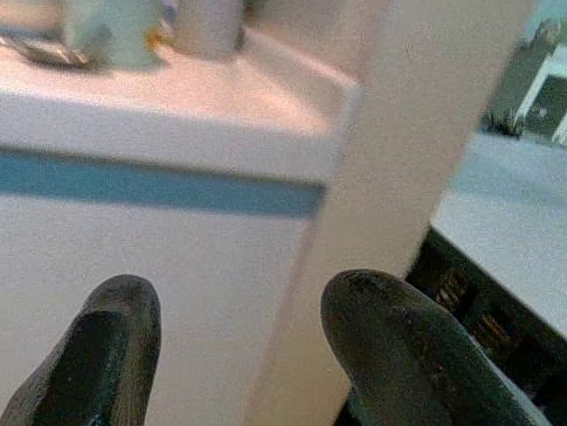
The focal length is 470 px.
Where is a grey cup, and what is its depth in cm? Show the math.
Position in the image: (205, 16)
Edge pixels: (177, 13), (242, 24)
Apparent size = sqrt((242 - 177)^2 + (24 - 13)^2) = 66 px
Physical size: about 7.9 cm
Depth = focal length * physical size / apparent size = 470 * 7.9 / 66 = 56.3 cm
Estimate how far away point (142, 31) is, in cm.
38.8
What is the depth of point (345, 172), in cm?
34.6
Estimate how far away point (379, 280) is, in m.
0.092
